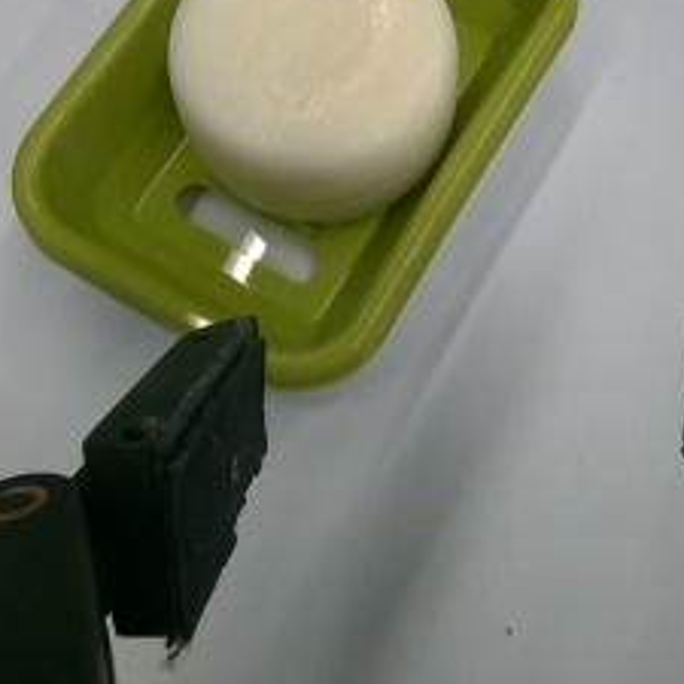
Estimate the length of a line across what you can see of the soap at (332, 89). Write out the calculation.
Actual size ~ 6.4 cm
Edge pixels: (171, 89), (460, 89)
Size in pixels = 460 - 171 = 289 px
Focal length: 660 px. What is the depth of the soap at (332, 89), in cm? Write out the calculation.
Depth = focal length * actual size / size in pixels = 660 * 6.4 / 289 = 14.6 cm
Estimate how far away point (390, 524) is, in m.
0.169
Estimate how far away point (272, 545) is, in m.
0.166
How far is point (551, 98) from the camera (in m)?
0.195
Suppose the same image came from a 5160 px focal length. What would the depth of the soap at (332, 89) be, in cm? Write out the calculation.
Depth = focal length * actual size / size in pixels = 5160 * 6.4 / 289 = 114.3 cm
